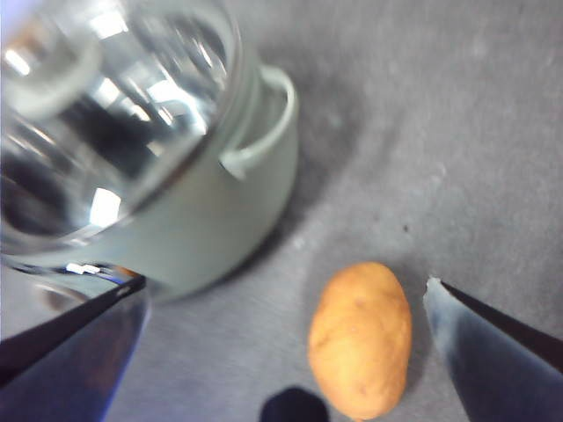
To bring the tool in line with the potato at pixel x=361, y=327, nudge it right.
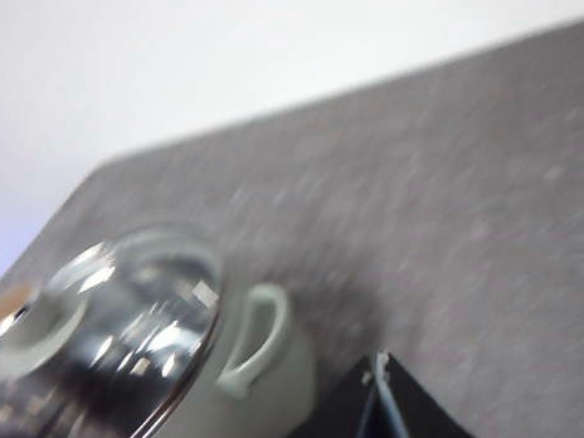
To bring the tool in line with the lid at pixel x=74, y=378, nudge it left.
